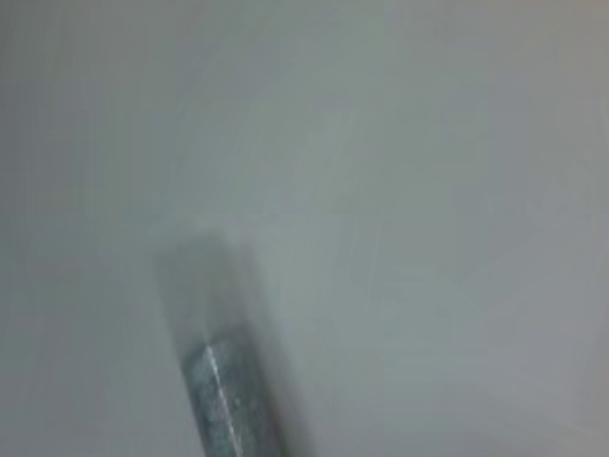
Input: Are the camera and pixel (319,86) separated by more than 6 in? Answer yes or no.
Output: yes
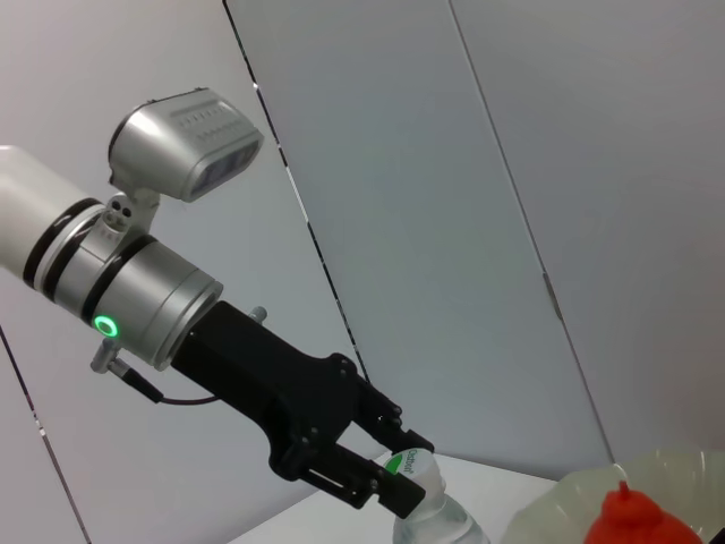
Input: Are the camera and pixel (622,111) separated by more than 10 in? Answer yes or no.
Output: yes
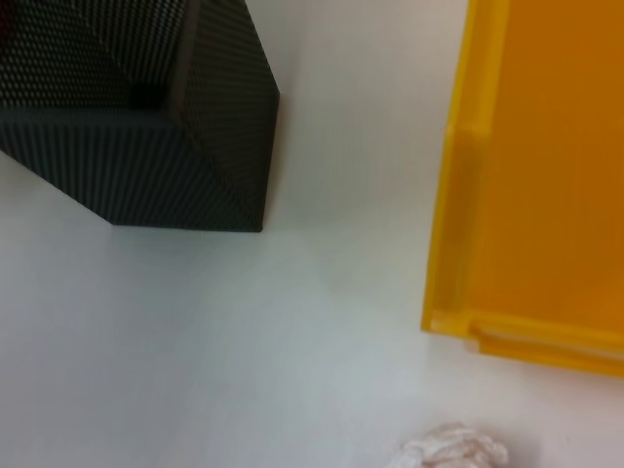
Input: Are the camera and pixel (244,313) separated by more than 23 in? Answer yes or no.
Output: no
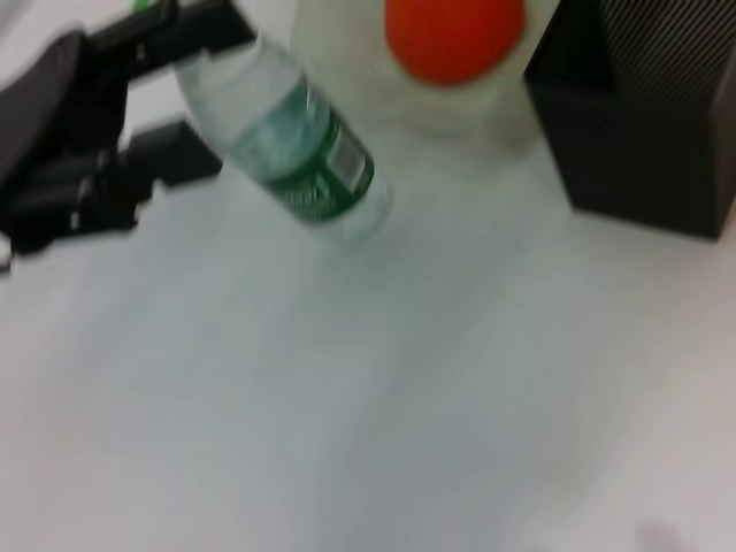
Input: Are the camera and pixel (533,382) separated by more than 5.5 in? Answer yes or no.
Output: yes
